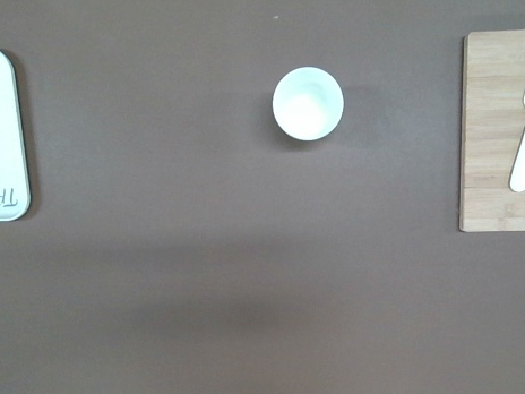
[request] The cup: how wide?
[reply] approximately 7.5 cm
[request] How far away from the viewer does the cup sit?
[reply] approximately 48.0 cm
